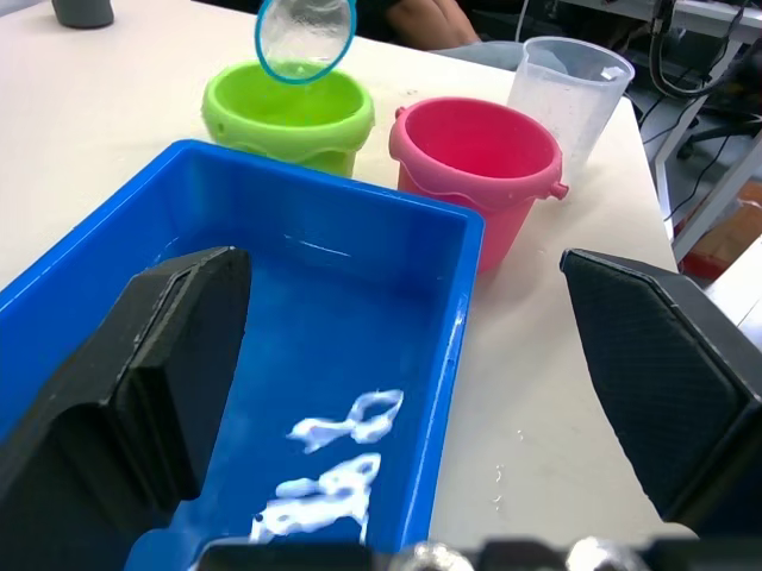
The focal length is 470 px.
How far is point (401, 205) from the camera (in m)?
0.277
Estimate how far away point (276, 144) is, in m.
0.297
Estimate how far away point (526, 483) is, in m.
0.241
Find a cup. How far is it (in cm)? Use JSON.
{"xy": [569, 93], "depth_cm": 36.8}
